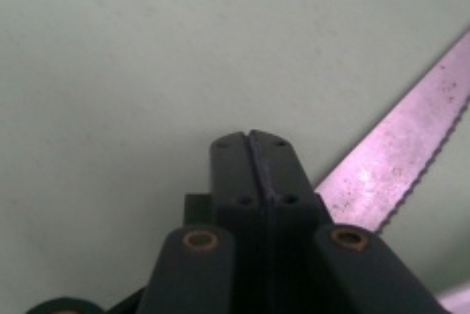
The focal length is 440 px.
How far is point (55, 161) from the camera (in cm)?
11.8
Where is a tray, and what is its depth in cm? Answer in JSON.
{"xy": [29, 47], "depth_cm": 12.1}
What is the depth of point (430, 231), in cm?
10.5
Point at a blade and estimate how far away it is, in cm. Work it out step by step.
Pixel: (363, 189)
Opposite edges: (407, 93), (448, 132)
Apparent size = √((448 - 407)² + (132 - 93)²) = 57 px
Real size ≈ 1.4 cm
Distance from the camera = focal length × real size / apparent size = 440 × 1.4 / 57 = 10.8 cm
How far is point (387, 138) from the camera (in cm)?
10.8
